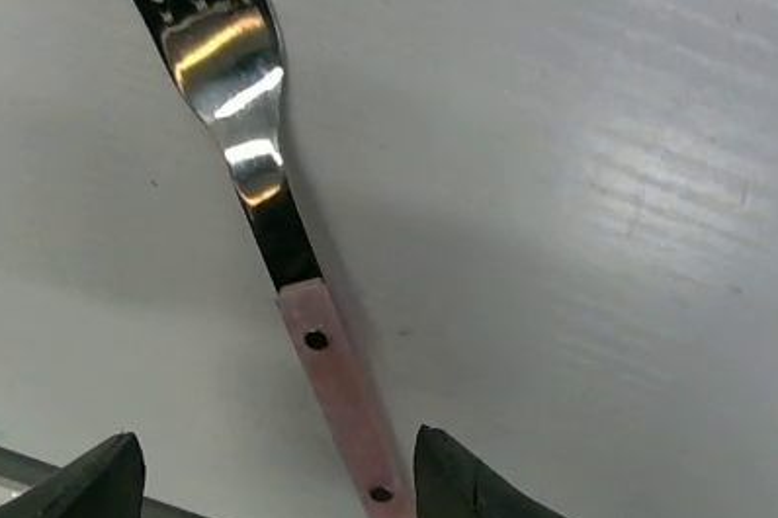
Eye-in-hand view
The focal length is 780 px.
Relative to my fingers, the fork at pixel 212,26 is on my left.
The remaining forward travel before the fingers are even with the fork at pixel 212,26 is 6 centimeters.
